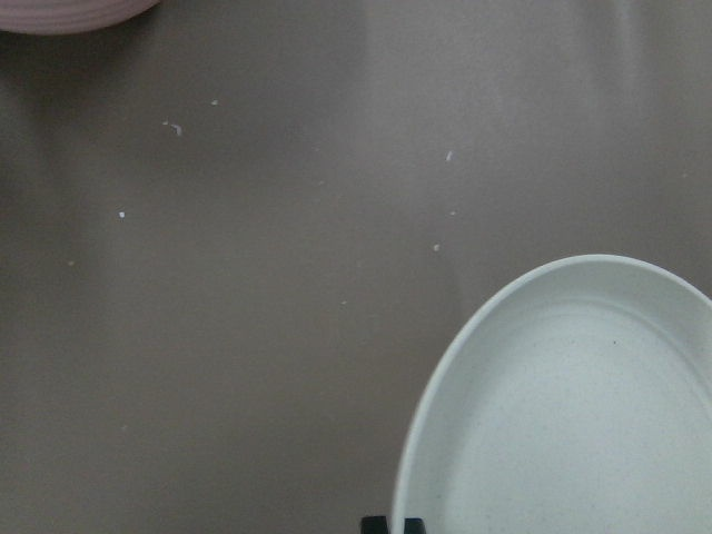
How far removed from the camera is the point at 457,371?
0.597 ft

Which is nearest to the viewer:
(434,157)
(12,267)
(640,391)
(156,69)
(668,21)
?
(640,391)

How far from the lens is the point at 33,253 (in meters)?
0.263

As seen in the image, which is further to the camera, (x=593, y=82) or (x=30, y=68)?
(x=593, y=82)

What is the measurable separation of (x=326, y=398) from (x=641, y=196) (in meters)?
0.266

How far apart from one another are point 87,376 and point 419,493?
0.184m

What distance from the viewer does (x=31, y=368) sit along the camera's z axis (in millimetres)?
257

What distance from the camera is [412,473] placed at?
0.555ft

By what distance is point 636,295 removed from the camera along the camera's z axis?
211 mm

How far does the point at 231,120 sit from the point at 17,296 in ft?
0.475

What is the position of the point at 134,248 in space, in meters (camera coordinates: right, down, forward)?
(-0.118, -0.011, 0.275)

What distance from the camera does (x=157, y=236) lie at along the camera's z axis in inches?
11.00

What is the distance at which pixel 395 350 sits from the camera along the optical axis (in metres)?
0.308

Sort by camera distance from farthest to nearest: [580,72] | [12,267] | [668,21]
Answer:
[668,21], [580,72], [12,267]

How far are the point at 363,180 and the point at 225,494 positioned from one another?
0.631 ft

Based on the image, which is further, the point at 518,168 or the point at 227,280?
the point at 518,168

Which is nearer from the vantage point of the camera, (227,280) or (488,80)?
(227,280)

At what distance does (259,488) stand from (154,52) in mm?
248

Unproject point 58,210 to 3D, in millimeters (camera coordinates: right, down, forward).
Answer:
(-154, -31, 268)

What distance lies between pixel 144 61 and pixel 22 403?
7.49 inches

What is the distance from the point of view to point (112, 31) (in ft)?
0.933

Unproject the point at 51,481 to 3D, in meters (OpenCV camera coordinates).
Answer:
(-0.150, 0.104, 0.254)

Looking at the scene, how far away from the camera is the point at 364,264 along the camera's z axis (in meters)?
0.309
